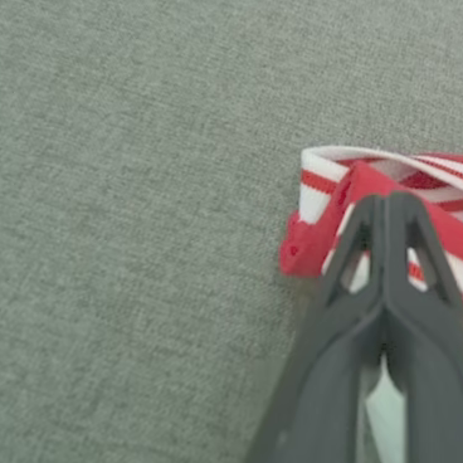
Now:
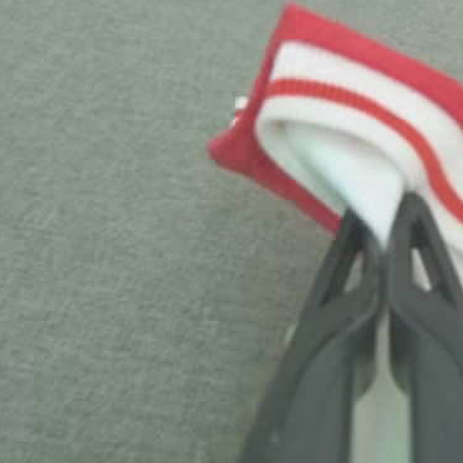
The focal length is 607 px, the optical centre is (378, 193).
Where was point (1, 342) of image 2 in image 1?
[101, 188]
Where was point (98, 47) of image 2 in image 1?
out of view
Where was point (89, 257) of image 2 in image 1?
[187, 125]
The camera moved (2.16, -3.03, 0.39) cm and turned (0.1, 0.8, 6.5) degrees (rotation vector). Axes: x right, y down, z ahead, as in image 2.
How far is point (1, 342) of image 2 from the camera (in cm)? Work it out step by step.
Same point in image 1: (101, 188)
Lens distortion: too large to triangulate
Depth ≈ 14.7 cm
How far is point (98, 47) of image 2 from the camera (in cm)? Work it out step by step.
Same point in image 1: out of view, so can't triangulate
Depth ≈ 21.8 cm
